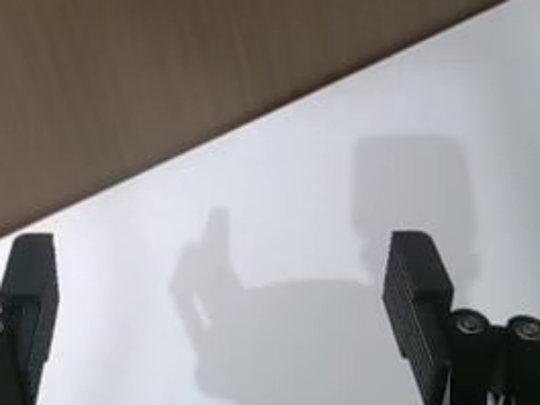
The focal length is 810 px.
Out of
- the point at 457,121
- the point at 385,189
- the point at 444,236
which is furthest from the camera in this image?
the point at 457,121

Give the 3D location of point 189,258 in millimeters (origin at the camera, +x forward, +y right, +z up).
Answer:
(352, -35, -24)

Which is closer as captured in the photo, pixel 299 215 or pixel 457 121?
pixel 299 215

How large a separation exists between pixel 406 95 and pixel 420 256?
272 millimetres

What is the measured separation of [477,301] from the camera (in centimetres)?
31.4

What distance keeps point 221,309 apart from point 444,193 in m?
0.114

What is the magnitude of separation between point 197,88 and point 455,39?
0.161 meters

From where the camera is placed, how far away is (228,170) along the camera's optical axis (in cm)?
40.1

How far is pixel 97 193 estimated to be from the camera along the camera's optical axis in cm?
41.6

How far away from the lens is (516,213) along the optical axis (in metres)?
0.348

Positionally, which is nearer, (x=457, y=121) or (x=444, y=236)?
(x=444, y=236)

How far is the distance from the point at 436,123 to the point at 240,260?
0.428 feet

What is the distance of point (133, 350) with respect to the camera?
1.031ft

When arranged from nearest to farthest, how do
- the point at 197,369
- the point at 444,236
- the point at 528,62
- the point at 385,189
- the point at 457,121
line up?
the point at 197,369
the point at 444,236
the point at 385,189
the point at 457,121
the point at 528,62

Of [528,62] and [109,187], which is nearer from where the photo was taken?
[109,187]

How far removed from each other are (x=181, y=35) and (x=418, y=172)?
132 mm

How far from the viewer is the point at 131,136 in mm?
410

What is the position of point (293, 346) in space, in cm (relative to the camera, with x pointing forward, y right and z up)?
(30.7, 0.8, -5.2)

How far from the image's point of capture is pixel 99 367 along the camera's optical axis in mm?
309

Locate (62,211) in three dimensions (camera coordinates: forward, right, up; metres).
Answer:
(0.392, -0.102, -0.004)

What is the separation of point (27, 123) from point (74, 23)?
0.054 meters

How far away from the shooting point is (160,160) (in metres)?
0.427

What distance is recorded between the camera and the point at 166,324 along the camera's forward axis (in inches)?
12.73
